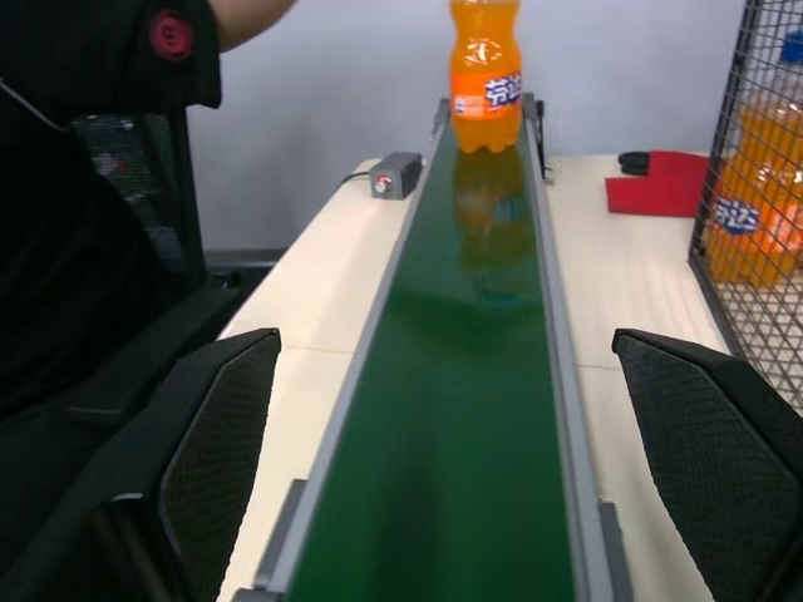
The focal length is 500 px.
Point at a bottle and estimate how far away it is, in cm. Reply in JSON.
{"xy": [487, 75], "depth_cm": 41.3}
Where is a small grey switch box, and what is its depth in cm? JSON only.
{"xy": [394, 174], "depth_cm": 55.1}
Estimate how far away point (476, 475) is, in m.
0.162
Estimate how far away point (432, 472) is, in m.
0.164
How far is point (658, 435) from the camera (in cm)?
8.7
